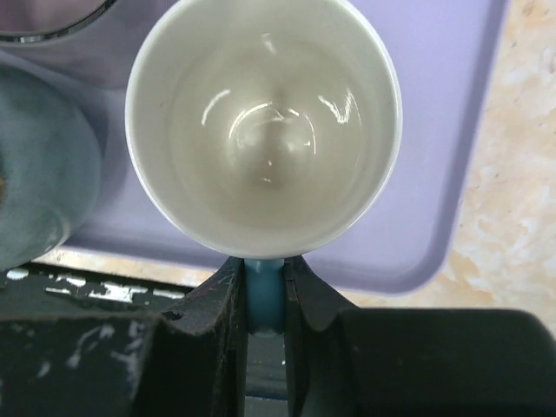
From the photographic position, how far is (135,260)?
0.206m

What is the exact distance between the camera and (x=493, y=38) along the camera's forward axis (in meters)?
0.201

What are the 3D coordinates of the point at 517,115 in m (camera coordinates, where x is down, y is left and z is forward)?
(-0.061, -0.154, 0.216)

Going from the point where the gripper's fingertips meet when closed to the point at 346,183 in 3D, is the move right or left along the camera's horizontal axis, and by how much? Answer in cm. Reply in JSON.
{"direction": "right", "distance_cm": 2.9}

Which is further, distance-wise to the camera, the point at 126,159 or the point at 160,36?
the point at 126,159

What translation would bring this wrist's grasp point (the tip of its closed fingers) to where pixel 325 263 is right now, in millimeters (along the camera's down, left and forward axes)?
(13, -34, 68)

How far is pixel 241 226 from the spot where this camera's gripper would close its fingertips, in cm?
2.5

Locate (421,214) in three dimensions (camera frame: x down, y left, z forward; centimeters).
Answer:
(0.2, -9.2, 21.7)

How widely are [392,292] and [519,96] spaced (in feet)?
0.488

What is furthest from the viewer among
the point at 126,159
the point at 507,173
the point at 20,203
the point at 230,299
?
the point at 507,173

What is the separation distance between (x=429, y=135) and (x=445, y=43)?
0.055 metres

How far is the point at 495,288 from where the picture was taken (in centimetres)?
23.1

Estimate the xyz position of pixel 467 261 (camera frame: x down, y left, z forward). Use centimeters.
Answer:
(3.4, -12.7, 22.7)

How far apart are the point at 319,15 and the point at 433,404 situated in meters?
0.110

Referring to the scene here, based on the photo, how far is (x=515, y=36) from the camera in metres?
0.209

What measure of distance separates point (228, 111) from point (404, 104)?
12.1cm

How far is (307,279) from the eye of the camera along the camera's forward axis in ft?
0.355

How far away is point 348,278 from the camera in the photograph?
0.219 m

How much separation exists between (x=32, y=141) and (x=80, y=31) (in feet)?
0.149

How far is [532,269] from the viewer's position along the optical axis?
0.231 metres

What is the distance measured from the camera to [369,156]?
117 millimetres

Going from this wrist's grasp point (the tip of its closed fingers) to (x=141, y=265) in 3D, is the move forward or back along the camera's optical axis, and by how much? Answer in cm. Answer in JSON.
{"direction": "forward", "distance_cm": 6.2}

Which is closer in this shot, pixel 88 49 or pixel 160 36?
pixel 160 36

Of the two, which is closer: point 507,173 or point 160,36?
point 160,36

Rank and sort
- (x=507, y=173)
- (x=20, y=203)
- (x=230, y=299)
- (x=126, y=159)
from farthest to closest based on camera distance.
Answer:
(x=507, y=173) → (x=126, y=159) → (x=20, y=203) → (x=230, y=299)

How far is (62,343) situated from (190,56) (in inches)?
4.13

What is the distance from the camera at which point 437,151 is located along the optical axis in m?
0.212
